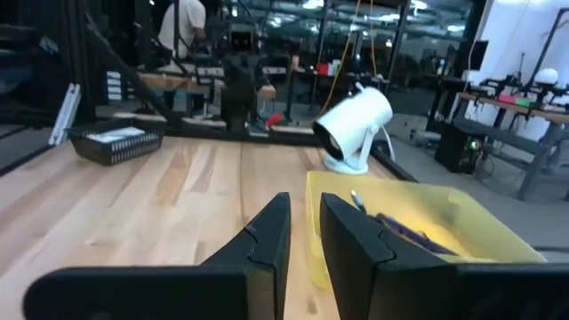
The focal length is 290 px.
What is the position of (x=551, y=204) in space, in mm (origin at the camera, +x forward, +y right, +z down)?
(2616, 2464, 429)

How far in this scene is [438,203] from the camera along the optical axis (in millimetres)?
463

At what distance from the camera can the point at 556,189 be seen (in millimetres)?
2819

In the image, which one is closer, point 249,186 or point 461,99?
point 249,186

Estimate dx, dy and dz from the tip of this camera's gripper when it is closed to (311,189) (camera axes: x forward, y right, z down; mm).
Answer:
(343, 34, 31)

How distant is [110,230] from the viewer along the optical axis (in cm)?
36.5

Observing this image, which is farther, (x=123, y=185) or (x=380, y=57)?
(x=380, y=57)

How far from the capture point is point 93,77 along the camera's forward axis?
68.0 cm

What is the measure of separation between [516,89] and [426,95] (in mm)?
1352

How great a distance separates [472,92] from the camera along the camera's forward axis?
328.6 centimetres

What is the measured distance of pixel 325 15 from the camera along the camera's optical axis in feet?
12.895

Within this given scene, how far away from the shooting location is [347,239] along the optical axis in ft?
0.249

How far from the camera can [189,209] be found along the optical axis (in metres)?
0.436

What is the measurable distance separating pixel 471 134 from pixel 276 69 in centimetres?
305.3

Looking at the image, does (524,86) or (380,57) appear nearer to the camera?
(524,86)

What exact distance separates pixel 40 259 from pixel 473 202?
56.0cm

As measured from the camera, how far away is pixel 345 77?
12.778 ft

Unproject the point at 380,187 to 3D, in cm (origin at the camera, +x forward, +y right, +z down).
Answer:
(46.2, 15.5, 4.6)

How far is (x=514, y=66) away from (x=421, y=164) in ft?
8.244

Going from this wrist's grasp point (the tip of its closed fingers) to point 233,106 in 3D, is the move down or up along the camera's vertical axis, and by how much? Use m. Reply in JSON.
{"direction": "up", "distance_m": 0.151}

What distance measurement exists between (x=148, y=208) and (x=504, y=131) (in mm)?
3449

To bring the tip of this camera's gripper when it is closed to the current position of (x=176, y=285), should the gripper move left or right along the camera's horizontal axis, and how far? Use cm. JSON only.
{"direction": "left", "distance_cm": 2.3}

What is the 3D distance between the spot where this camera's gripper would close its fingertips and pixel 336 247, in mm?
25

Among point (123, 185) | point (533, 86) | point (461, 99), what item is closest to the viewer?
point (123, 185)

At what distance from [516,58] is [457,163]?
244.1 cm

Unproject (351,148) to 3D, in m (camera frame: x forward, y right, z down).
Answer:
(0.611, 0.144, -0.020)

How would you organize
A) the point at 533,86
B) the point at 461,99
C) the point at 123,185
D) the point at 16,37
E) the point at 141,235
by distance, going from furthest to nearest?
the point at 461,99 > the point at 533,86 > the point at 16,37 > the point at 123,185 > the point at 141,235
